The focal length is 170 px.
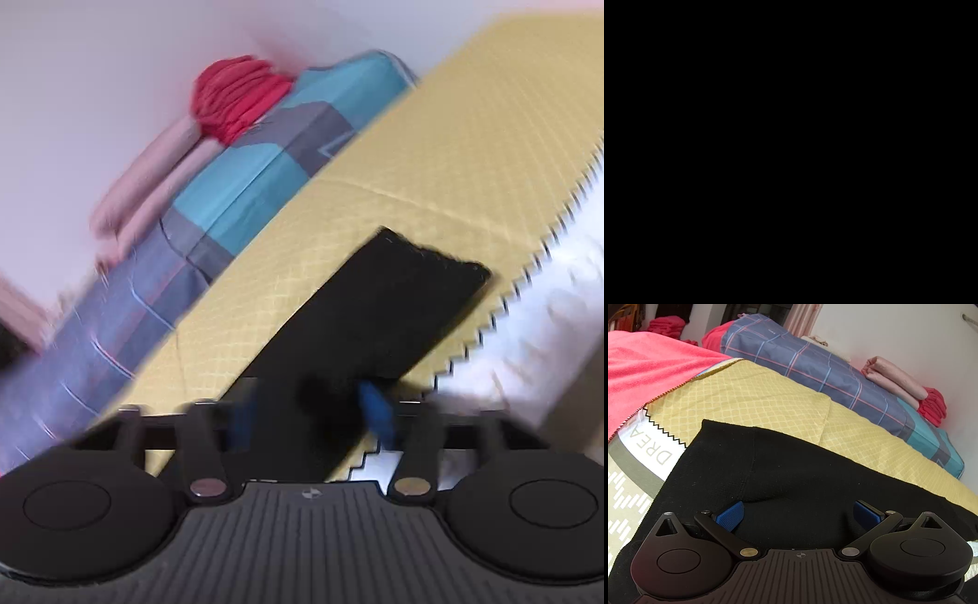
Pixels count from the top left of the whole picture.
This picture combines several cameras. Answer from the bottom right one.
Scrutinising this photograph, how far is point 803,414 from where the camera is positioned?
0.27m

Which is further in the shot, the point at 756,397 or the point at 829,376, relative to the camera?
the point at 829,376

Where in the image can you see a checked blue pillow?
(816,366)

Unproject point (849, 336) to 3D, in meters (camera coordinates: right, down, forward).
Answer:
(0.395, -0.979, 1.057)

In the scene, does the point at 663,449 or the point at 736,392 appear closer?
the point at 663,449

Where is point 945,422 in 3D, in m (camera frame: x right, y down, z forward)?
(1.365, -0.359, 1.154)

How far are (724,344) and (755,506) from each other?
0.84 m

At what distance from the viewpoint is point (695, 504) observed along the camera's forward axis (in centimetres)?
12.3

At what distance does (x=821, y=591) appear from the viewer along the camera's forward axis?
1.65 inches

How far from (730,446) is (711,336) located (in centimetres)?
86.4

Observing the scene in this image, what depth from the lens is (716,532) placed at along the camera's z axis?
2.90 inches

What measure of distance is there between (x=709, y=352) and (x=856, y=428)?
13.81 inches

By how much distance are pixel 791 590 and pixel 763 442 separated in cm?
16.4

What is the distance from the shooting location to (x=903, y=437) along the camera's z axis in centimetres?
79.8

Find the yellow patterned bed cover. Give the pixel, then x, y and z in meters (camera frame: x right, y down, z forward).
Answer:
(751, 396), at (-0.074, -0.100, 0.249)

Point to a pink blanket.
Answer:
[642, 373]

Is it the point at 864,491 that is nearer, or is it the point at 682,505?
the point at 682,505

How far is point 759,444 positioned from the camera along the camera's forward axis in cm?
18.7

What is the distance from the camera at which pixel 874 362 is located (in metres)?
0.96

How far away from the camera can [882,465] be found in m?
0.28
